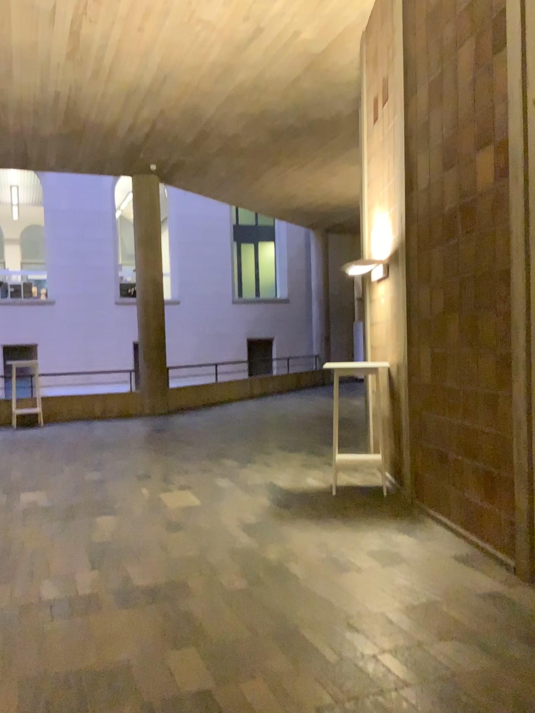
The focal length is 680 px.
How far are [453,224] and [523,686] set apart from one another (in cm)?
303

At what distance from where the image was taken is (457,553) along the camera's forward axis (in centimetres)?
429

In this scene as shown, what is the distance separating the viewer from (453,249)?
15.5 ft

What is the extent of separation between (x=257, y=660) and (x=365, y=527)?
2.08 metres

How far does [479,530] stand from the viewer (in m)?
4.43

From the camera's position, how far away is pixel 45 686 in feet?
9.08

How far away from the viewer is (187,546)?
452cm

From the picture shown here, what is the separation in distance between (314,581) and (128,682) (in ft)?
4.51

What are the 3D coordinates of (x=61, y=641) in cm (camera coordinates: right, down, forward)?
(-96, 133, 316)

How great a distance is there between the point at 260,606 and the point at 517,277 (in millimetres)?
2279

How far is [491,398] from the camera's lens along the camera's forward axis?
4.22 metres

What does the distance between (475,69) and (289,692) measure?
12.1 ft

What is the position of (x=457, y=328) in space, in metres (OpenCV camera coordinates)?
(1.33, -0.20, 4.73)

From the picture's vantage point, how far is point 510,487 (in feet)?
13.0

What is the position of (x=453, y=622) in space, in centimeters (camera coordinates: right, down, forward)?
(91, 130, 327)

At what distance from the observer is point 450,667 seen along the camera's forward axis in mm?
2829

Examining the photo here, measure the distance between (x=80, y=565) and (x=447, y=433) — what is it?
2.69m

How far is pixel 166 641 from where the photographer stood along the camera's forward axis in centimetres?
313
